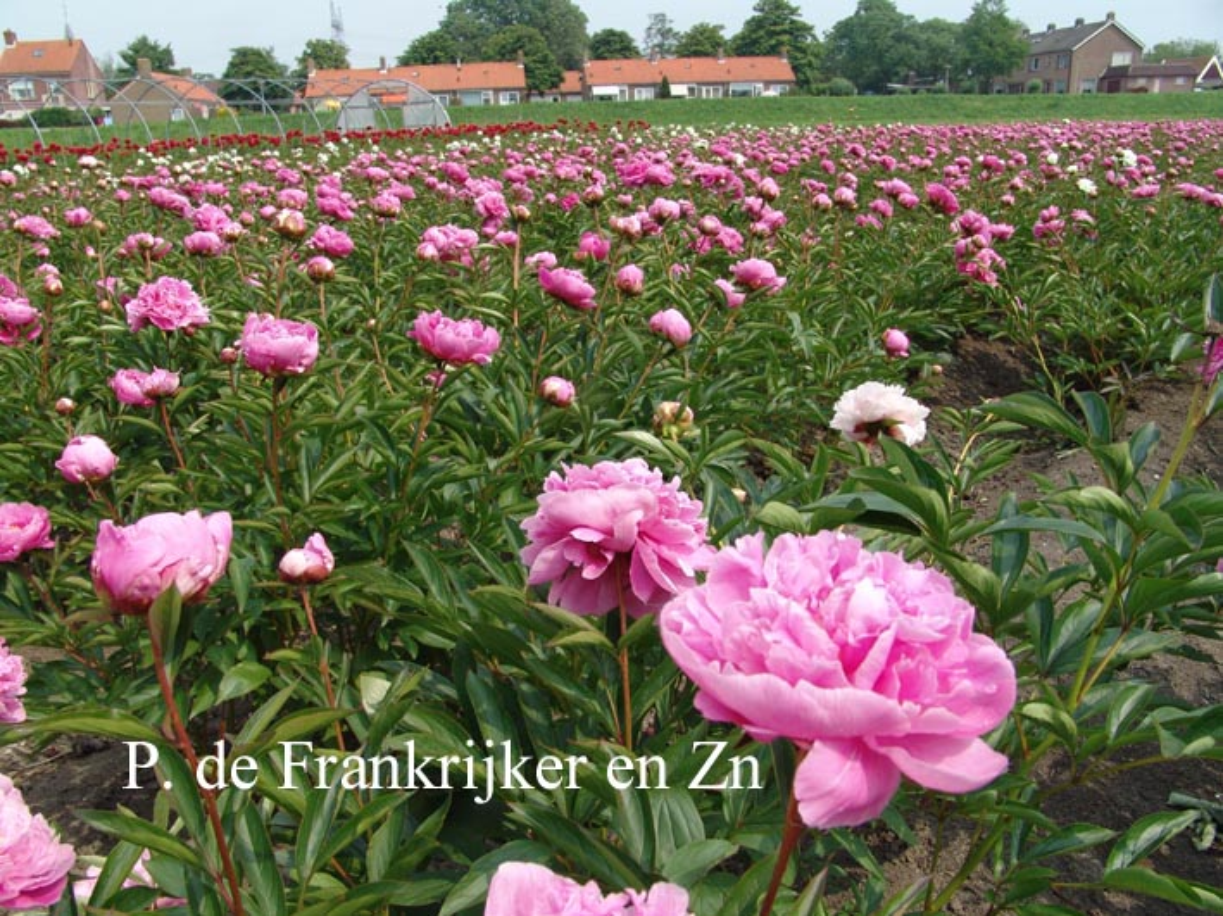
The distance between the lens and the large pink peony bloom located at (846, 670) is 54.5 centimeters.
Taking its longest dimension, the large pink peony bloom located at (846, 670) measures about 15.5 centimeters.
